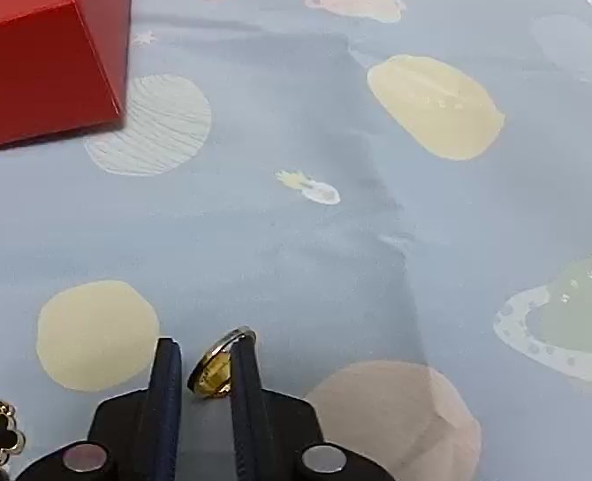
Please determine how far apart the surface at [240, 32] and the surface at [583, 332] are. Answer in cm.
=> 16.3
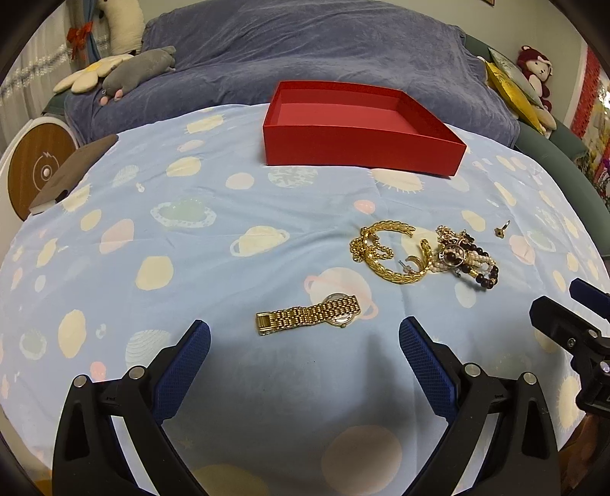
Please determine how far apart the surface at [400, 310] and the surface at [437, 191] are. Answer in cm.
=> 16.6
